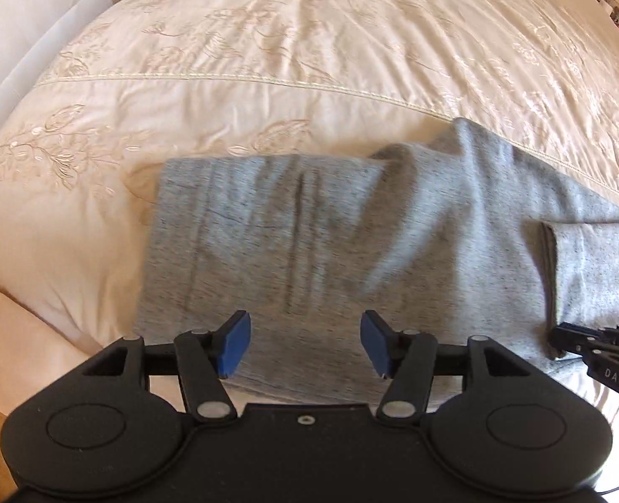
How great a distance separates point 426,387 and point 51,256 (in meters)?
0.29

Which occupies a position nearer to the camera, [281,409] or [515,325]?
[281,409]

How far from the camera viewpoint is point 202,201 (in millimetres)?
208

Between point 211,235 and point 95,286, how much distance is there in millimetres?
114

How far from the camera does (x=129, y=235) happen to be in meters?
0.23

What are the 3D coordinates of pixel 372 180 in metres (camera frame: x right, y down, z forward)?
(0.044, -0.050, 0.216)

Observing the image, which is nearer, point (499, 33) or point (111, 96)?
point (111, 96)

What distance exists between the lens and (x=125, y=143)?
24.9 centimetres

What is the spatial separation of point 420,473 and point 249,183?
200 mm

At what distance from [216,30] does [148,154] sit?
0.20m

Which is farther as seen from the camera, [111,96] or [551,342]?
[111,96]

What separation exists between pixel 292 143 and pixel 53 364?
280 millimetres

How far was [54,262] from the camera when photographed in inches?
8.23

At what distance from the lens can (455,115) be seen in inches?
11.14

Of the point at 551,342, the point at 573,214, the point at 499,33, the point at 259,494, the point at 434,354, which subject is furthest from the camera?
the point at 499,33

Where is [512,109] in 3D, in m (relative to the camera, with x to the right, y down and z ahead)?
(0.249, -0.172, 0.297)

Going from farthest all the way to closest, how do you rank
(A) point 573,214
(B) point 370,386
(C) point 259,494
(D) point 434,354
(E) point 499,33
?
(E) point 499,33 → (A) point 573,214 → (B) point 370,386 → (D) point 434,354 → (C) point 259,494

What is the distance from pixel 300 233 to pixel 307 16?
31.7 centimetres

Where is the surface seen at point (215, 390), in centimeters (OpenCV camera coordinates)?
(-2.3, 3.4, 6.9)

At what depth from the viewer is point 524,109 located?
0.983 ft

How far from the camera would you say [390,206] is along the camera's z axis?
0.683ft

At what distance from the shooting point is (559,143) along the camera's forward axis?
289mm

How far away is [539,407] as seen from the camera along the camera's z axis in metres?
0.05
